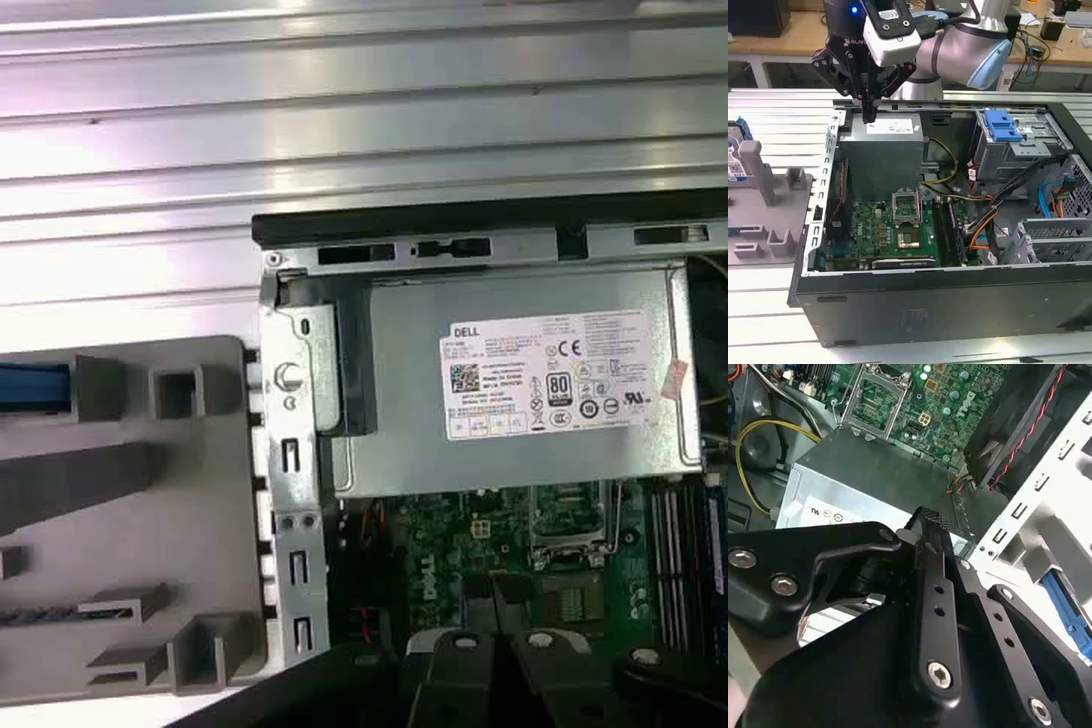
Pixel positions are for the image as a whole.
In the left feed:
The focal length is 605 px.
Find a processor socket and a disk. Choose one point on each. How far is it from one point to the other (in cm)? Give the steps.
Processor socket: at (568, 534), depth ≈ 35.7 cm
Disk: at (19, 389), depth ≈ 29.4 cm
Offset in the image plane ≈ 29.6 cm
Depth offset = 35.7 − 29.4 = 6.3 cm
Distance = √(offset in the image plane² + depth offset²) = √(29.6² + 6.3²) = 30.3 cm
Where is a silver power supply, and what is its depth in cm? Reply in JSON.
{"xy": [405, 395], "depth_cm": 21.9}
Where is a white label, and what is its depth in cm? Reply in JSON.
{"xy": [557, 375], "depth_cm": 22.0}
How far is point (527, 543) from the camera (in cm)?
35.6
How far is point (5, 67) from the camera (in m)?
0.382
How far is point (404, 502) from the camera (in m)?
0.356
